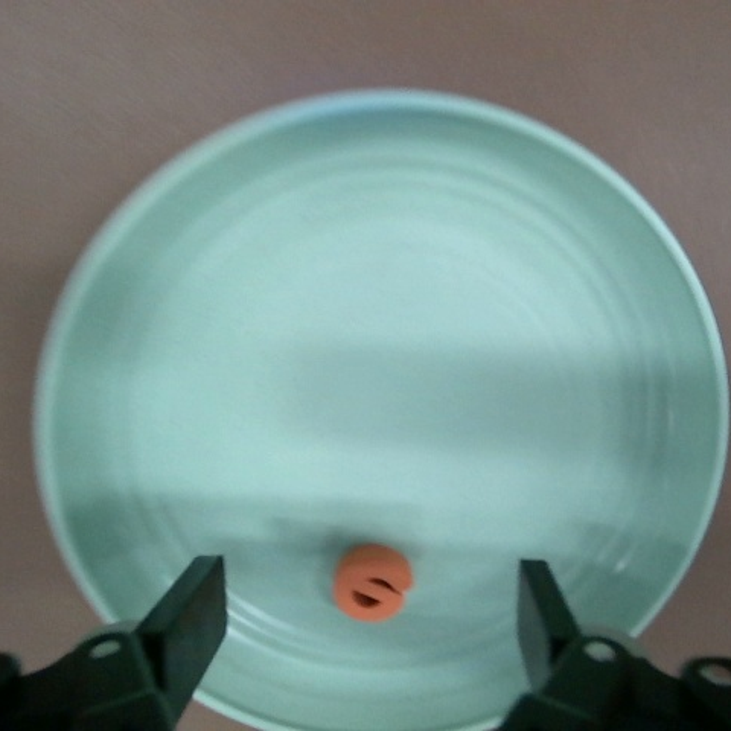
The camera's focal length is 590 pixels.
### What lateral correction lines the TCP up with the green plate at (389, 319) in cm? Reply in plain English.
Estimate: 0.3 centimeters to the right.

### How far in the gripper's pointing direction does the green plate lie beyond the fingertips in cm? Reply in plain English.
About 2.5 centimeters.

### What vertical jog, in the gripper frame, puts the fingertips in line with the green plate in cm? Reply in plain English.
Estimate: 7.2 centimeters up.

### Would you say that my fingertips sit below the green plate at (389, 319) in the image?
Yes.

